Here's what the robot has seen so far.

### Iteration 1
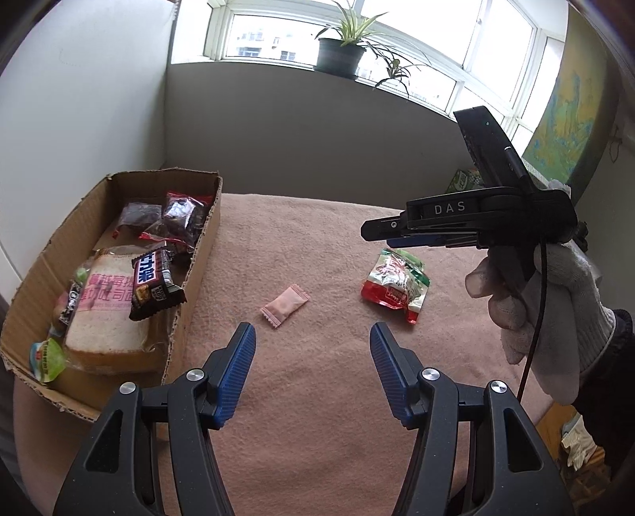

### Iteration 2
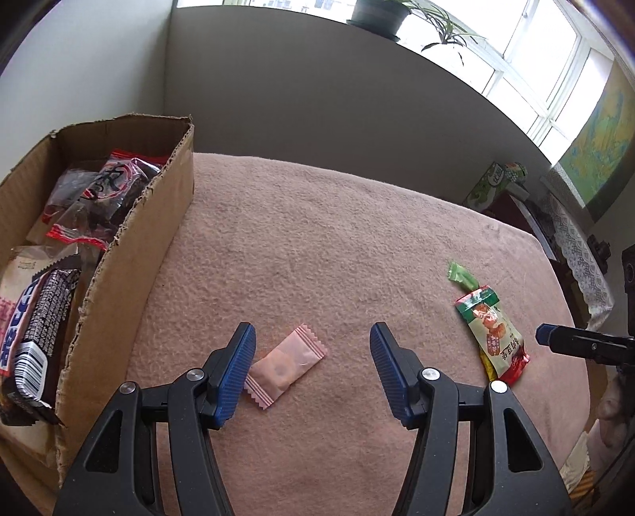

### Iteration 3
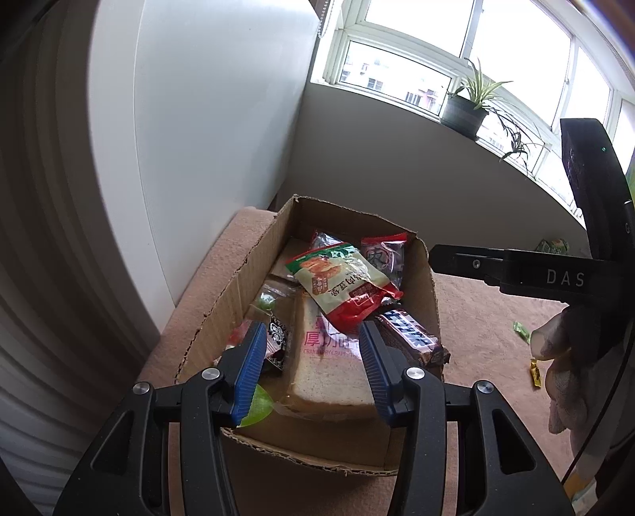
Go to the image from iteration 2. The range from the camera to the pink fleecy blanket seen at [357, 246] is 18.8cm.
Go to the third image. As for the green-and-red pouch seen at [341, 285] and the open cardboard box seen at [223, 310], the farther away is the green-and-red pouch.
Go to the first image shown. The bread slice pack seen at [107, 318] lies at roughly 13.0cm from the camera.
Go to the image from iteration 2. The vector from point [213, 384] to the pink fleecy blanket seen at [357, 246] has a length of 14.5cm.
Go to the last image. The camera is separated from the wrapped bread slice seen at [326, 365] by 16.8cm.
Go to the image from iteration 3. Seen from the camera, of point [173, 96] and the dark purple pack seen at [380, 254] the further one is the dark purple pack seen at [380, 254].
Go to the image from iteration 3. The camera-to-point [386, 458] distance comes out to 14.4cm.
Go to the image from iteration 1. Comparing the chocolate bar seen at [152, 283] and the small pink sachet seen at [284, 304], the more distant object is the small pink sachet.
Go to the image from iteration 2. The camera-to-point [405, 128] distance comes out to 61.2cm.
